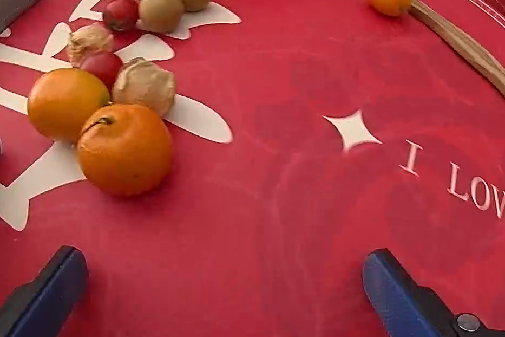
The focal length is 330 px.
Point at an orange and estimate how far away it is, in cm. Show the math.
Position in the image: (125, 144)
Opposite edges: (124, 104), (124, 196)
Size in the image = 196 - 104 = 92 px
True size ≈ 3.3 cm
Depth = focal length * true size / size in the image = 330 * 3.3 / 92 = 11.8 cm
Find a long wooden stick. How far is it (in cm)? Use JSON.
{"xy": [459, 41], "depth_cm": 18.4}
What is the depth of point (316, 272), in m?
0.111
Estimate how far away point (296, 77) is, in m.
0.166
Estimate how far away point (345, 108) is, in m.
0.155
